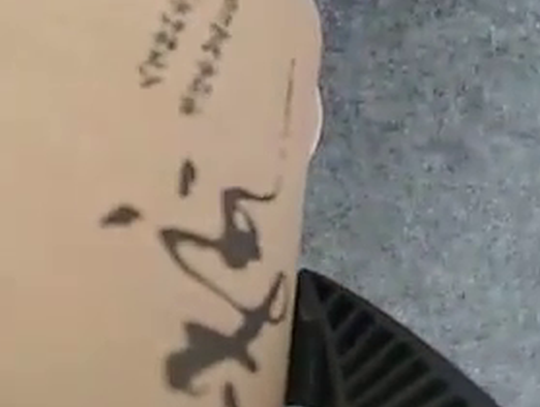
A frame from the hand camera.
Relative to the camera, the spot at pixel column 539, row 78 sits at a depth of 34.7 centimetres.
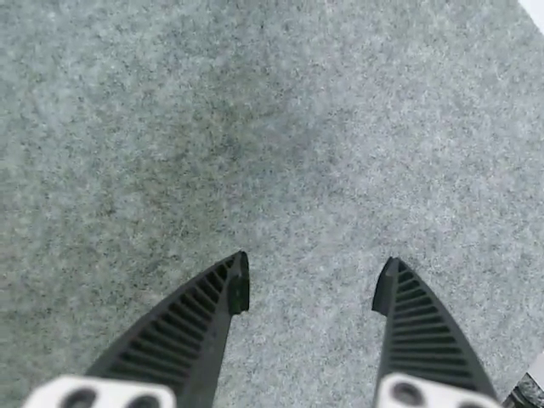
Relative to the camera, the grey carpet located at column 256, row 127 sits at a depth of 22.2 centimetres.
